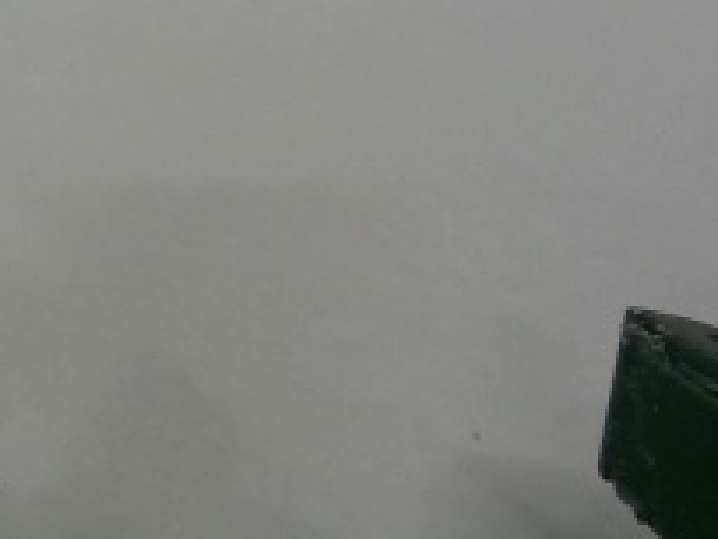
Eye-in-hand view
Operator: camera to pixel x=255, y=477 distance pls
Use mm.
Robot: About 125 mm.
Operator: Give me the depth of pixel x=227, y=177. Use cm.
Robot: About 16.1 cm.
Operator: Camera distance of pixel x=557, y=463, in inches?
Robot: About 5.3 in.
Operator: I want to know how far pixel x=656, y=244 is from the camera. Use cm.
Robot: About 16.7 cm.
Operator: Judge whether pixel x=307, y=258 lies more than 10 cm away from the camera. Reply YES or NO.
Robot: YES.
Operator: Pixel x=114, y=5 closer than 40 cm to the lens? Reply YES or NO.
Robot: YES.
